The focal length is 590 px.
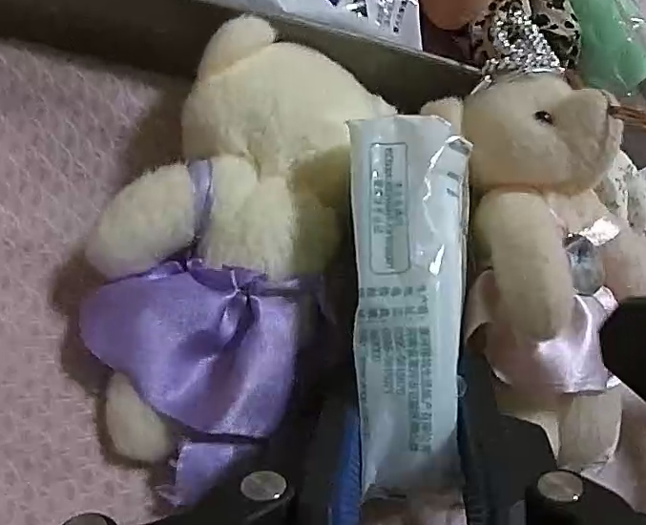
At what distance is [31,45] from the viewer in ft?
0.410

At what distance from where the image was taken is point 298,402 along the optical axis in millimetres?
114

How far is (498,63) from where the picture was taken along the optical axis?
0.565ft

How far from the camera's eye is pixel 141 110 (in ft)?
0.453

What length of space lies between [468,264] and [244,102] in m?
0.059

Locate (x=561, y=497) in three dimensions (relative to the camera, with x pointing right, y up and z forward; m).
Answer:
(0.032, -0.034, 0.073)

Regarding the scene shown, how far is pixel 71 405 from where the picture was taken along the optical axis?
115 mm

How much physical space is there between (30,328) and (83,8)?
72mm

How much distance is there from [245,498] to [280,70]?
0.087 metres

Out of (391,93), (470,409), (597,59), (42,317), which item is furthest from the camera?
(597,59)

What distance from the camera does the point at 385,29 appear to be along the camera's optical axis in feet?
0.510

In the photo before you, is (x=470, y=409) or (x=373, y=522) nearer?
(x=470, y=409)

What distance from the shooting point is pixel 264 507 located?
0.078m

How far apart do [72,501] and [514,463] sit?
0.088m

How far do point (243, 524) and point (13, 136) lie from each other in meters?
0.101

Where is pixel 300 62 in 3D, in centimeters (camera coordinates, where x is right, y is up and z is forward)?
(-0.6, 4.4, 12.5)

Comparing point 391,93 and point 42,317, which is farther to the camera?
point 391,93

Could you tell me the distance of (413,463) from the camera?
10.1 centimetres

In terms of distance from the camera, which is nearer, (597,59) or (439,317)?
(439,317)

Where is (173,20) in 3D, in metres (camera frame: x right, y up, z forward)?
(-0.037, 0.055, 0.126)

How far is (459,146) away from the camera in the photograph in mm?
110

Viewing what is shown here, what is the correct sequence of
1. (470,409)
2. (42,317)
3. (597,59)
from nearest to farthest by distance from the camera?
(470,409), (42,317), (597,59)

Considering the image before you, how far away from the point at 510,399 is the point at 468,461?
36 millimetres
